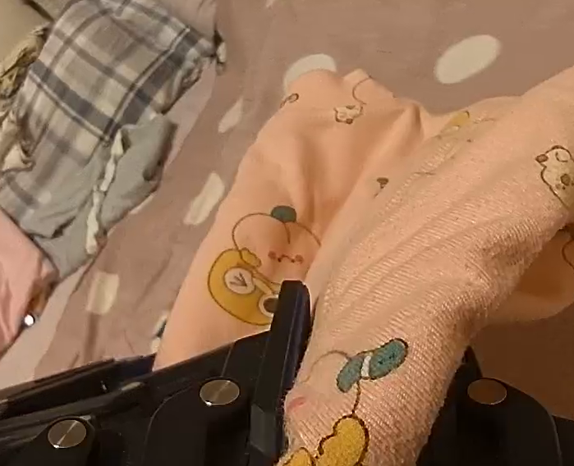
What depth does the camera see the surface at 70,456 at?
A: 595 millimeters
B: 145 millimeters
C: 293 millimeters
D: 71 millimeters

D

camera to the surface at 271,85 distance pls
A: 1257 millimeters
B: 2631 millimeters
C: 600 millimeters

C

Can you tell me whether the surface at 29,46 or the surface at 199,411 is closer to the camera?
A: the surface at 29,46
B: the surface at 199,411

B

